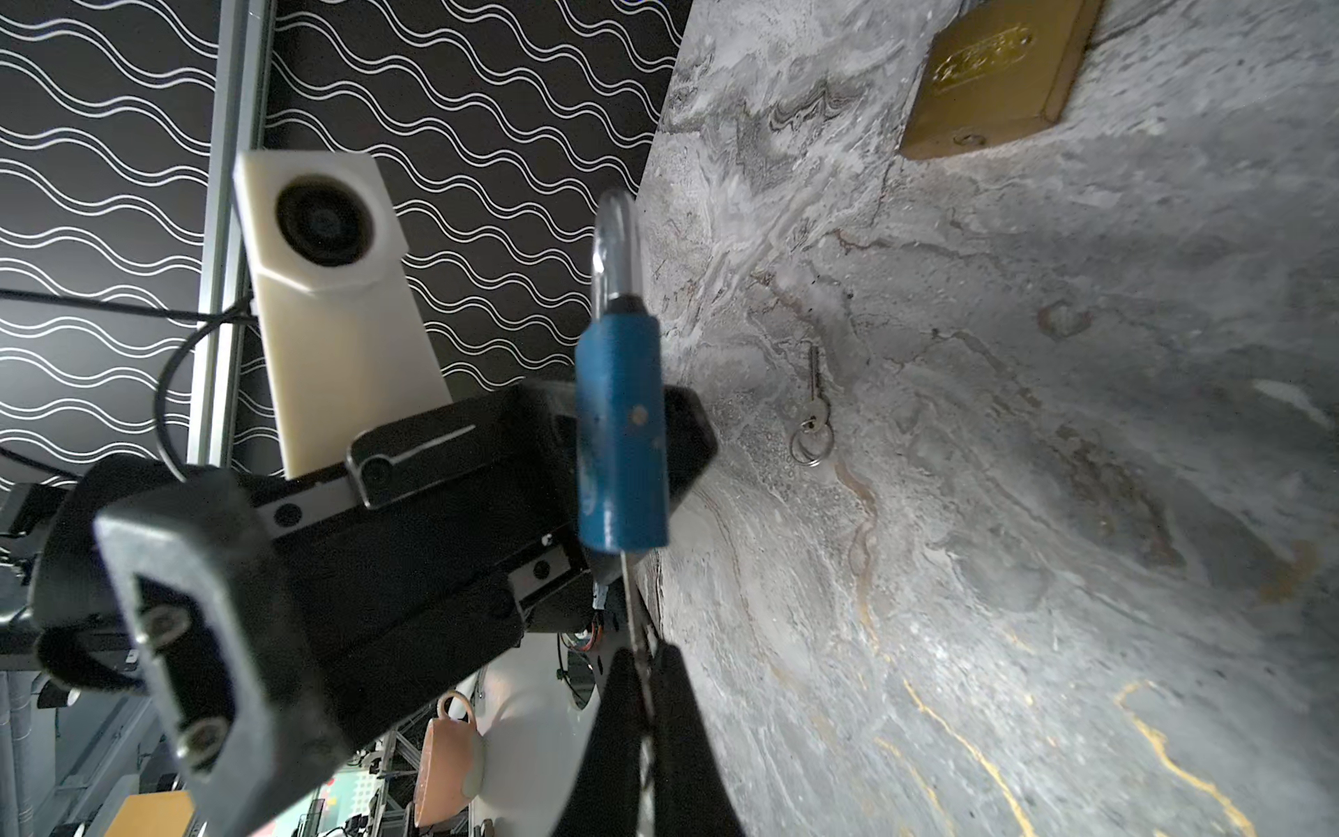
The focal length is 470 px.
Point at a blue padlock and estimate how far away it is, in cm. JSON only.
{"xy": [621, 434], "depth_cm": 7.0}
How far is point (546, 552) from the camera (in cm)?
15.8
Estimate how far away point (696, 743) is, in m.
0.068
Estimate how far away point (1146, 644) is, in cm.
11.8
